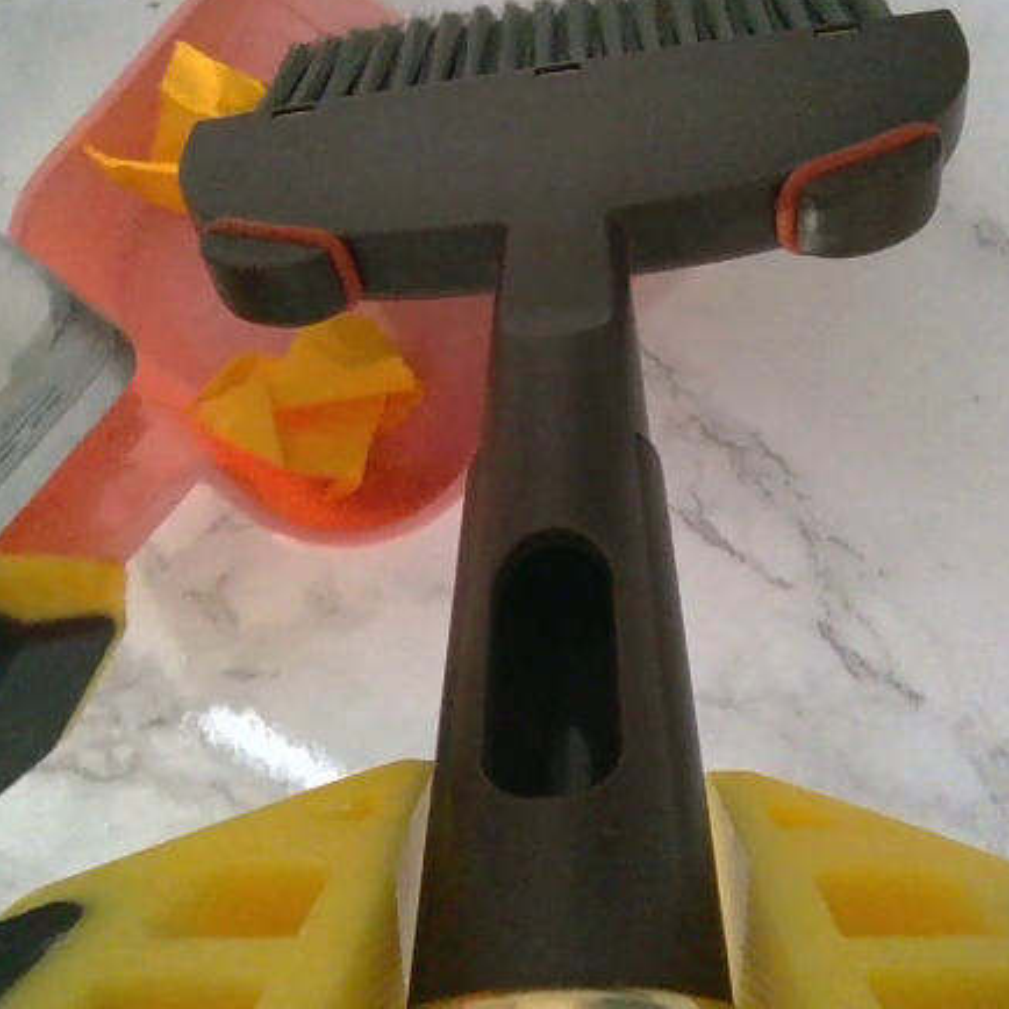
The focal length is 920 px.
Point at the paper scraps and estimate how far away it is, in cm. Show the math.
Position in the image: (315, 403)
Edges: (256, 354), (376, 437)
Size in the image = sqrt((376 - 256)^2 + (437 - 354)^2) = 146 px
Physical size ≈ 3.7 cm
Depth = focal length * physical size / size in the image = 920 * 3.7 / 146 = 23.3 cm
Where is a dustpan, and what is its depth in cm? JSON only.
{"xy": [105, 242], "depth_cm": 25.1}
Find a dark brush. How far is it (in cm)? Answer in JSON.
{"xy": [570, 126], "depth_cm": 15.7}
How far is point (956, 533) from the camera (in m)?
0.217
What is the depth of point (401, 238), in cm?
14.7
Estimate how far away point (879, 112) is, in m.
0.146
